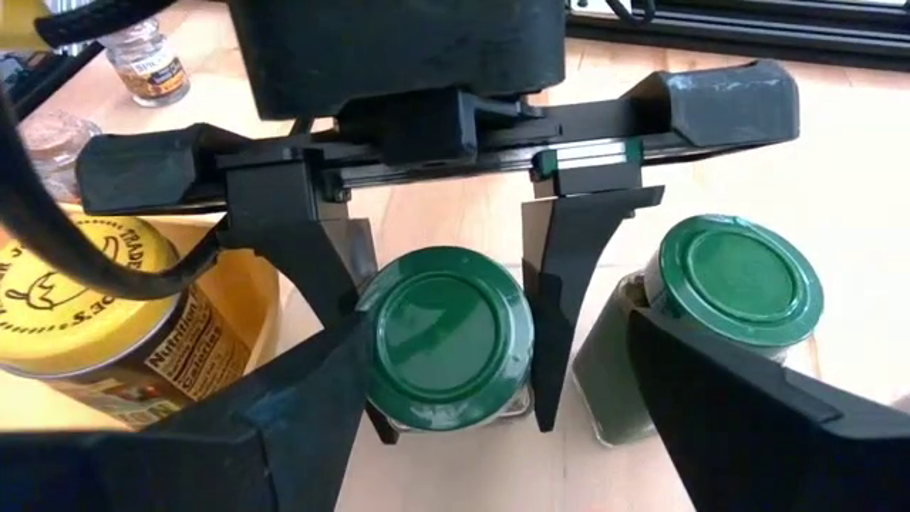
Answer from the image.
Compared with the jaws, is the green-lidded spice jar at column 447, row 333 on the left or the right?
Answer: left
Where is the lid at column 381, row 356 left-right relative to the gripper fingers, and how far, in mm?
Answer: left 29 mm
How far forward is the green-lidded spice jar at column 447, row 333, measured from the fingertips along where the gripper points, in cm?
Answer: 0.9 cm
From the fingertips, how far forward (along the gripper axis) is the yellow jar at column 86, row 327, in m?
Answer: 0.012 m
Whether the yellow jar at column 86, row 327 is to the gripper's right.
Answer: no
